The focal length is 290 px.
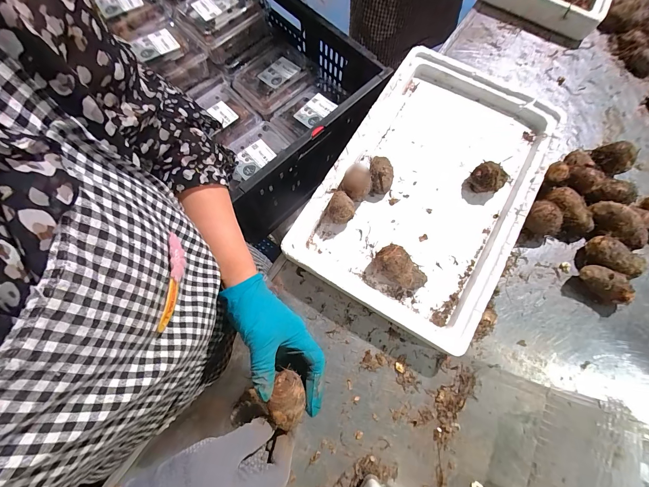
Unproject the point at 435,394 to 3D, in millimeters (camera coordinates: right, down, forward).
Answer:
(159, 216, 415)

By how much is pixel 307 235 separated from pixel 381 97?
27.2cm

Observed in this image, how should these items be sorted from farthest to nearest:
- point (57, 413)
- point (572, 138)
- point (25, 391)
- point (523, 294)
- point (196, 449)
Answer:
point (572, 138) > point (523, 294) > point (196, 449) > point (57, 413) > point (25, 391)

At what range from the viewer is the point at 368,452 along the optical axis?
39.6cm

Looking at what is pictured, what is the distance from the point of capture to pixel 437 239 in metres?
0.456

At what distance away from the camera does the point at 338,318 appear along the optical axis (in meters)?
0.447

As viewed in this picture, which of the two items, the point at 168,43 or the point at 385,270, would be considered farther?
the point at 168,43

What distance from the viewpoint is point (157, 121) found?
27.8 cm

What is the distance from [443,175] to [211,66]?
1.780 ft

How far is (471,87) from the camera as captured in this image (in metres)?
0.523

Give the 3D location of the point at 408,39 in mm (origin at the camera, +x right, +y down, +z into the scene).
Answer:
(251, -606, 860)

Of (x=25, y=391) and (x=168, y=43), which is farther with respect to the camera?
(x=168, y=43)

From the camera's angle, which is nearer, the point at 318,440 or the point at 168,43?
the point at 318,440

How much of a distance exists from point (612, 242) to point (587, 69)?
374mm

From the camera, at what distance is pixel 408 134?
0.513 meters

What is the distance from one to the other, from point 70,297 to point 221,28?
61.1 cm

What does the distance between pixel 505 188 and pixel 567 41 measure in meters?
0.376

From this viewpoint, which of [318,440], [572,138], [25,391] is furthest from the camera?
[572,138]

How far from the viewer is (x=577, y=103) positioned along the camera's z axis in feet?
1.793

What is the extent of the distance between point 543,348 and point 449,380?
0.494ft

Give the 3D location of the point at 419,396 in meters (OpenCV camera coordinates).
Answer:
(0.136, 0.219, 0.415)

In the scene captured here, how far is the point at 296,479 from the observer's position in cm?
38.8

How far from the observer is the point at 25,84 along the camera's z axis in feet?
0.469
